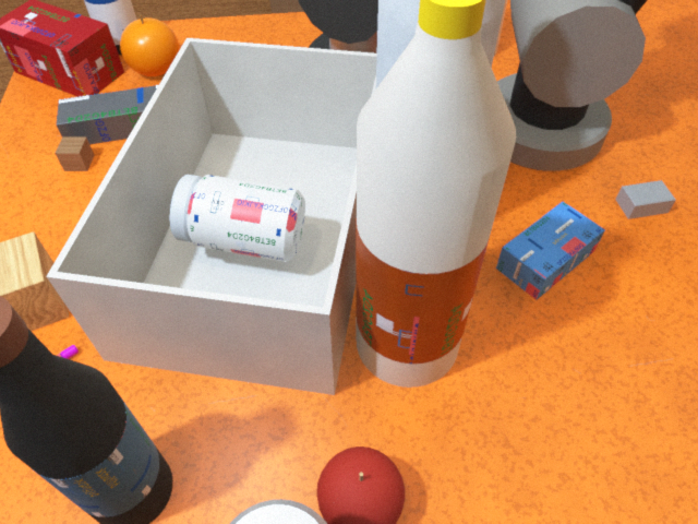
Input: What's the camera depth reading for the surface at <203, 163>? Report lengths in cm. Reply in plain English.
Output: In camera coordinates, the surface at <203, 163> has a depth of 65.2 cm.
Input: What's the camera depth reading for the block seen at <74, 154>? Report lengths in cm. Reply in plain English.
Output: In camera coordinates, the block seen at <74, 154> has a depth of 63.1 cm.
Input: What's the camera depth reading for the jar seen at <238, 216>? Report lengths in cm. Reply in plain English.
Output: In camera coordinates, the jar seen at <238, 216> has a depth of 49.6 cm.
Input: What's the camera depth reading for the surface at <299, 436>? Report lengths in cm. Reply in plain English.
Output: In camera coordinates, the surface at <299, 436> has a depth of 46.4 cm.
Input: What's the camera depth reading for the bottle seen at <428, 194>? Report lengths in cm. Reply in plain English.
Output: In camera coordinates, the bottle seen at <428, 194> has a depth of 31.3 cm.
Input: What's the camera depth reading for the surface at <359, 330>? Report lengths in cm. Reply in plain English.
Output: In camera coordinates, the surface at <359, 330> has a depth of 47.5 cm.
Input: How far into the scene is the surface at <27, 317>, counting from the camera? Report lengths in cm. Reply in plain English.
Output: The distance from the camera to the surface at <27, 317> is 51.0 cm.
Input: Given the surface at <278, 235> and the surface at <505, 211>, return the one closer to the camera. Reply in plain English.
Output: When the surface at <278, 235> and the surface at <505, 211> are compared by distance to the camera, the closer is the surface at <278, 235>.
